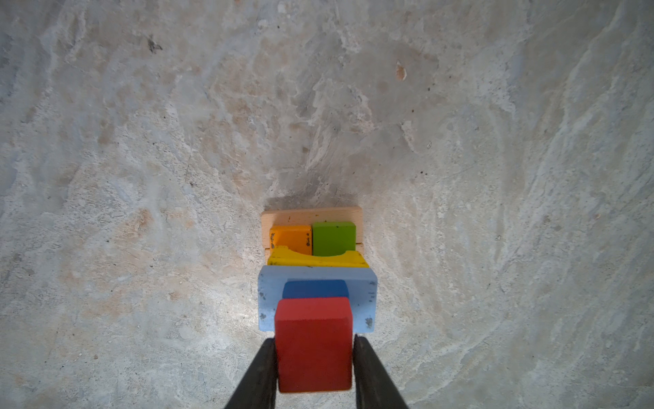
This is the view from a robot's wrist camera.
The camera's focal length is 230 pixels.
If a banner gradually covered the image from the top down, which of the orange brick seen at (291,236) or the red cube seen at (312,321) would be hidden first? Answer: the orange brick
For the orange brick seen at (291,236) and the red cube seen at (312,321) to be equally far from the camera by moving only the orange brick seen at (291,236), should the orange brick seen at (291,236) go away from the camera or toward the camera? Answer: toward the camera
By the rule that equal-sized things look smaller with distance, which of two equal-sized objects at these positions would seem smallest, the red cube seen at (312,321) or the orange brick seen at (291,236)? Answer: the orange brick
